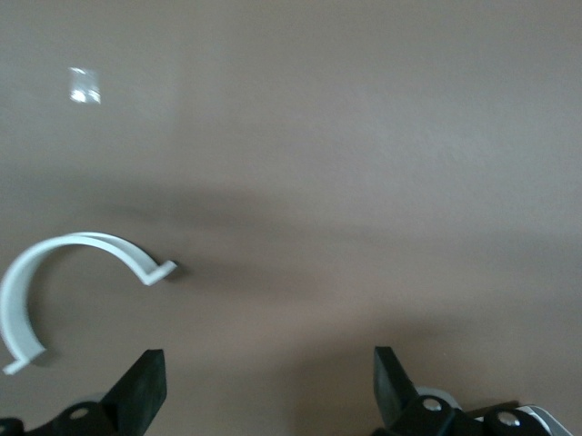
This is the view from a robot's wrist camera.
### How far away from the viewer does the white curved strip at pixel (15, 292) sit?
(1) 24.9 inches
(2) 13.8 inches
(2)

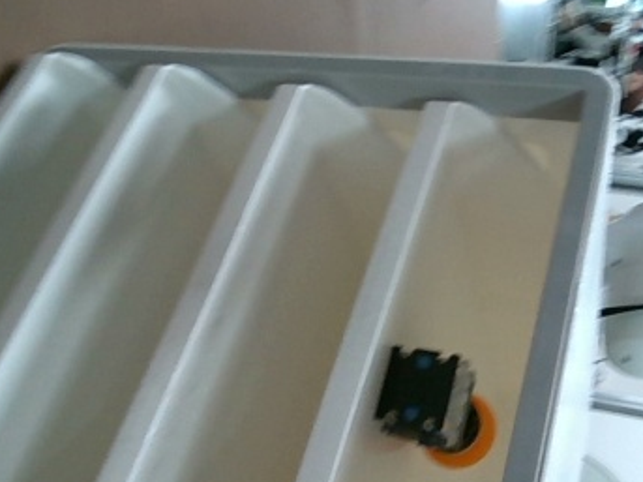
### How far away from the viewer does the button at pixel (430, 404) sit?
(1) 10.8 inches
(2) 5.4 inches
(1)

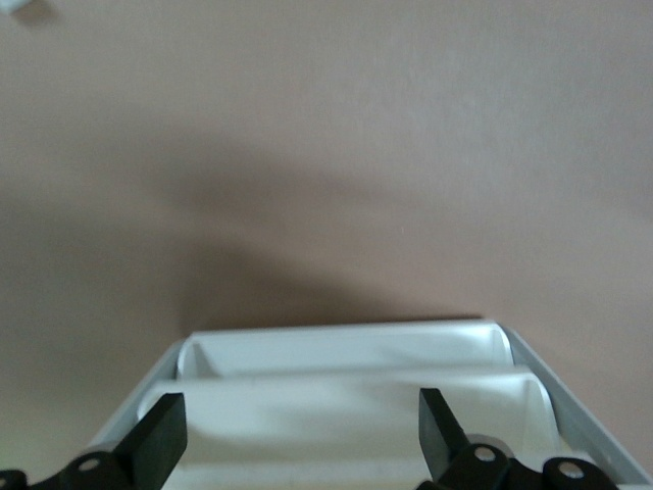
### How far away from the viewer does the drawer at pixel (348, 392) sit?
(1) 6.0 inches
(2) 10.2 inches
(2)

